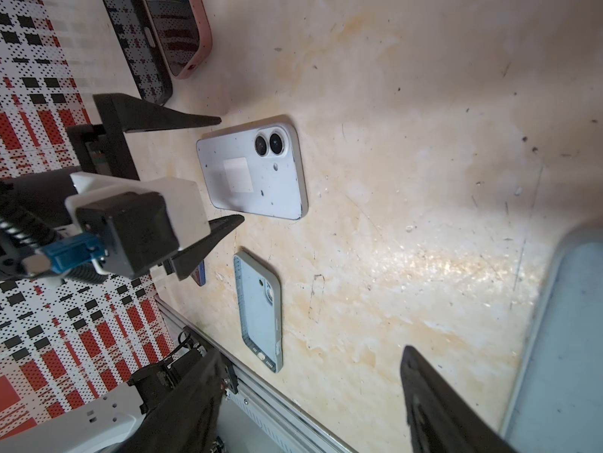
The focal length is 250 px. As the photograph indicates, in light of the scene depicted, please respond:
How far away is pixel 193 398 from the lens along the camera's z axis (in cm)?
7.7

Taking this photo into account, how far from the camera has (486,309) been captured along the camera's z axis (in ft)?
0.442

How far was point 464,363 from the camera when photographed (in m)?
0.154

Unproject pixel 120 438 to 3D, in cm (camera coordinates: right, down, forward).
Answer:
(-26.3, 28.8, 38.2)

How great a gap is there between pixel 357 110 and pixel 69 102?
75.4 centimetres

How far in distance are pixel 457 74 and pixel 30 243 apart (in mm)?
245

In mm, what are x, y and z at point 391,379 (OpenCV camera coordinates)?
(72, 114, 203)

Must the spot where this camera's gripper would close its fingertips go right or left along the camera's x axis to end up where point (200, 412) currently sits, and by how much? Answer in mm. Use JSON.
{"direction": "left", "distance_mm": 33}

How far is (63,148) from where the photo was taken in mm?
595

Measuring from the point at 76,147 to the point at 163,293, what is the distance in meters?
0.576

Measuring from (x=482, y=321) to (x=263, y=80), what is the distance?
204 mm

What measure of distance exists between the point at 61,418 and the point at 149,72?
0.424 metres

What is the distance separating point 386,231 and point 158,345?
2.746ft

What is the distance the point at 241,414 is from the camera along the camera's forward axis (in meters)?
0.527

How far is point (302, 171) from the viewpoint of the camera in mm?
192

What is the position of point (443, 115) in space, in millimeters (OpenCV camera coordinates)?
(68, -49, 118)

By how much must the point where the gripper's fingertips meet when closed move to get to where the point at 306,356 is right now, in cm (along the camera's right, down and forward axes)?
(0.4, 8.4, 18.6)

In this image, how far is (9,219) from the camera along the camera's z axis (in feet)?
0.488

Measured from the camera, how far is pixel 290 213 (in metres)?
0.208

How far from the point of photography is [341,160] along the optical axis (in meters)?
0.165

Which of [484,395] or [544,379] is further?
[484,395]

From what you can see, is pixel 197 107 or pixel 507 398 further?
pixel 197 107

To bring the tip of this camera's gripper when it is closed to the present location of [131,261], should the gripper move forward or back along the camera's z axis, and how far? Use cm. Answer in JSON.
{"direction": "forward", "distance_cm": 2.3}

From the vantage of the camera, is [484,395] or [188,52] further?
[188,52]

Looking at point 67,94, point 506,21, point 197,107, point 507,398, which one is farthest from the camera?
point 67,94

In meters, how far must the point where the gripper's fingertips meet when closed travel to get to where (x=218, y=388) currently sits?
0.033

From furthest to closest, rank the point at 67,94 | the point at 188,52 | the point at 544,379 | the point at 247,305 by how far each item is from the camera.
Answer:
1. the point at 67,94
2. the point at 247,305
3. the point at 188,52
4. the point at 544,379
